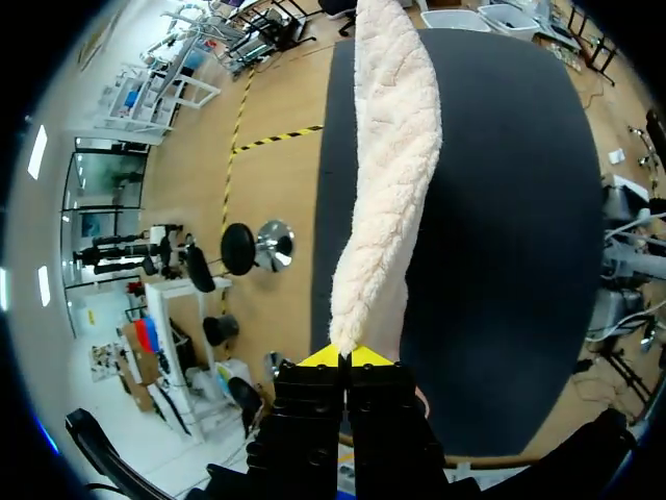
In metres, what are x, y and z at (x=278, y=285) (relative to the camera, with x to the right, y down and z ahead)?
(-0.422, 0.187, 1.422)

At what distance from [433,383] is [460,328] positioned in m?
0.142

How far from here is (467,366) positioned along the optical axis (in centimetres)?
36.1

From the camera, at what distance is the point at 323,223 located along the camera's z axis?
46.6 cm

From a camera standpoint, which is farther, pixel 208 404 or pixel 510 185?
pixel 208 404

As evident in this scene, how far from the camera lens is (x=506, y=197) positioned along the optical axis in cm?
31.2

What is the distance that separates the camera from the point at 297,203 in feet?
4.376

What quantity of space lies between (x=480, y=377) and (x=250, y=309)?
61.71 inches

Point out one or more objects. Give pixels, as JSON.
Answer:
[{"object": "towel", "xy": [385, 155]}]

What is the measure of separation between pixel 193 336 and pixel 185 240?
44.54 inches

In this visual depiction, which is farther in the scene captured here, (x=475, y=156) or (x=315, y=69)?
(x=315, y=69)

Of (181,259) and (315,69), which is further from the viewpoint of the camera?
(181,259)

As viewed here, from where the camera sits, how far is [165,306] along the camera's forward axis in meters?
1.084

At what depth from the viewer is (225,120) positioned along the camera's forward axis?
159.4 cm

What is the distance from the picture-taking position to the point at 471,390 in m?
0.356

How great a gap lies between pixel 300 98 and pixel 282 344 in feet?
5.816

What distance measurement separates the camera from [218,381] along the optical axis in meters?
1.641

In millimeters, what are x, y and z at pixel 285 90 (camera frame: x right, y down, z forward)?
(-433, -1295, 1302)
